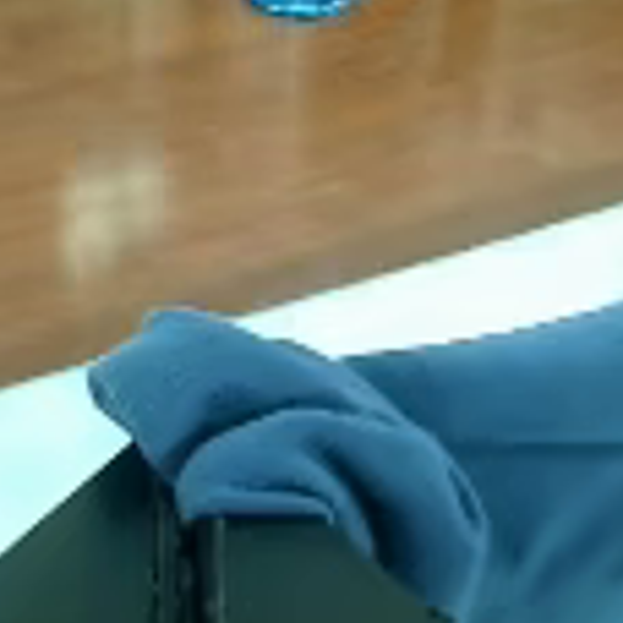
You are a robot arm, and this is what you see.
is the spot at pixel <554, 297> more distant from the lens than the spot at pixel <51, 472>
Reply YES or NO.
YES.
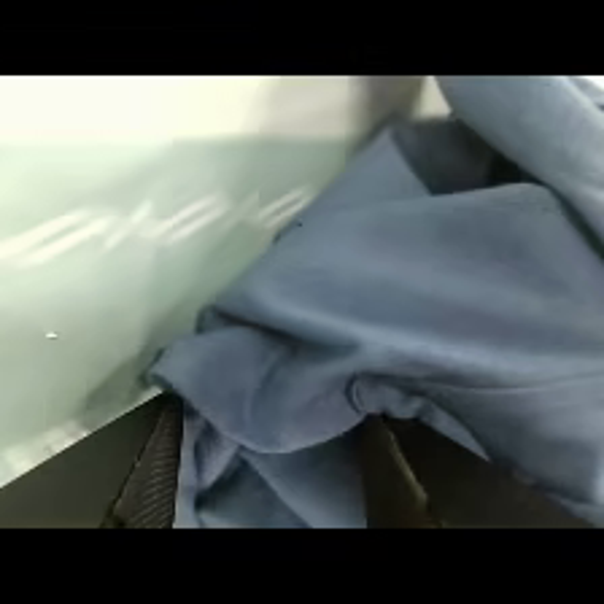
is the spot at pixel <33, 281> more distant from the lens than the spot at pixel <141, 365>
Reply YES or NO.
NO.
